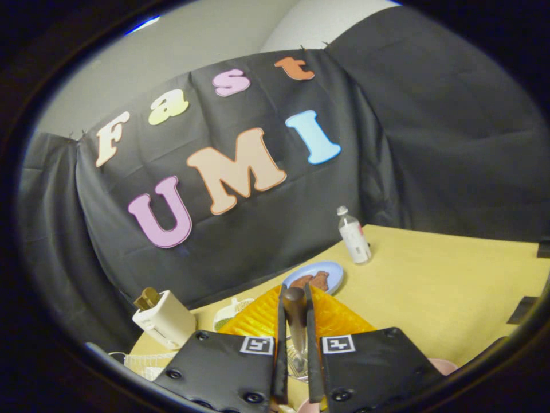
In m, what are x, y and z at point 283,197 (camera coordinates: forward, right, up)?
(0.882, 0.041, 0.051)

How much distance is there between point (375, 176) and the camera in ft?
3.179

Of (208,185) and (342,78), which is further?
(342,78)

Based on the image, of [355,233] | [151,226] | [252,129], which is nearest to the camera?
[355,233]

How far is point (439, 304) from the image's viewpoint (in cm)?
20.0

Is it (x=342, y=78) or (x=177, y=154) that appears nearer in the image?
(x=177, y=154)

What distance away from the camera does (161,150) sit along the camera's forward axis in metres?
0.751

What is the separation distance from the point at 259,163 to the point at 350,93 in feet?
2.739

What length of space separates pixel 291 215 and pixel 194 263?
0.527m

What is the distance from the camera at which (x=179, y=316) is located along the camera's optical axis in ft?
1.396

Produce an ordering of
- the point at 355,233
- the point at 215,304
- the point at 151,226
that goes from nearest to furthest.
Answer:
the point at 355,233, the point at 215,304, the point at 151,226

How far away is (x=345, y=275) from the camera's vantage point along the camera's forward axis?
0.517 m

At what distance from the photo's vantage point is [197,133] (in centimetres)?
79.4

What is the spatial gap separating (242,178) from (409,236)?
74.8 cm

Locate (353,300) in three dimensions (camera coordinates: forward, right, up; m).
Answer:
(0.376, 0.185, -0.264)

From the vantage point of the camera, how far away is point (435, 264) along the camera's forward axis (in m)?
0.321

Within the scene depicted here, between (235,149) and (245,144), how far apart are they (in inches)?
2.10

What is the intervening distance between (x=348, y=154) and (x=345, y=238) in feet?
1.990

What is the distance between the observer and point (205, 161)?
0.803 meters

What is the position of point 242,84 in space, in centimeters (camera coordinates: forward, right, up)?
(86.7, -22.1, 81.9)

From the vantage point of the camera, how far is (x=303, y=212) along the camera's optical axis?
35.15 inches

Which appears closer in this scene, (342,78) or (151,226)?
(151,226)

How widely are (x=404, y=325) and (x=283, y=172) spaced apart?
824mm
